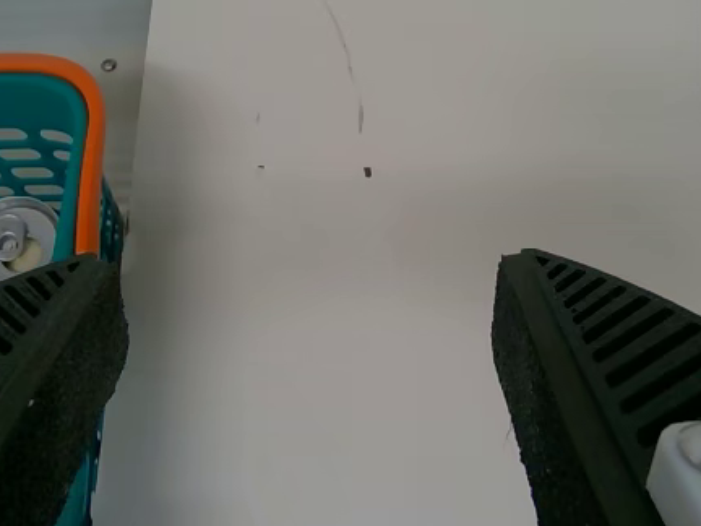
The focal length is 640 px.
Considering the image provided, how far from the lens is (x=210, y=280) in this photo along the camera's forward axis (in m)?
0.321

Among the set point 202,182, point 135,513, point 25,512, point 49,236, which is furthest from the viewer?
point 202,182

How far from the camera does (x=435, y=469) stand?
0.948 ft

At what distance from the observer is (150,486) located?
0.939ft

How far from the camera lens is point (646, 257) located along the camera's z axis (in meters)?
0.326

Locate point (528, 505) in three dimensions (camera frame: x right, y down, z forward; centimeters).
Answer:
(7.8, 10.5, 28.3)

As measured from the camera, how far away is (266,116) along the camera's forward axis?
1.169 ft

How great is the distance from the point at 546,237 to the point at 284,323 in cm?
14.2

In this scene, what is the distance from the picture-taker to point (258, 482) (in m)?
0.287

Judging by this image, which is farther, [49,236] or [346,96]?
[346,96]

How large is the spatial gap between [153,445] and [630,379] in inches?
9.99

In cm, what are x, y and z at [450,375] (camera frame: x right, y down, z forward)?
(4.7, 5.3, 30.4)

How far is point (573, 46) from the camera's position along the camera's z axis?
1.233ft

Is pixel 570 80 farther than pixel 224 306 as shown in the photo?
Yes

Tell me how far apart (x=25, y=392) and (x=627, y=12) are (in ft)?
1.348

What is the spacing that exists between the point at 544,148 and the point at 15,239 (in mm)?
282

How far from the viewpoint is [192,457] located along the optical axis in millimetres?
291

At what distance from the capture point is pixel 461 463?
0.290 metres

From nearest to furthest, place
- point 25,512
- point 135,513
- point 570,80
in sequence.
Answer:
point 25,512, point 135,513, point 570,80

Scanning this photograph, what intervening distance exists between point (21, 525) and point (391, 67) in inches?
12.98

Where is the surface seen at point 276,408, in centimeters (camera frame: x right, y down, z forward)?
(-3.4, 6.6, 29.8)

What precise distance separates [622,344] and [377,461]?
0.217 meters

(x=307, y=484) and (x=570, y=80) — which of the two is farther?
(x=570, y=80)
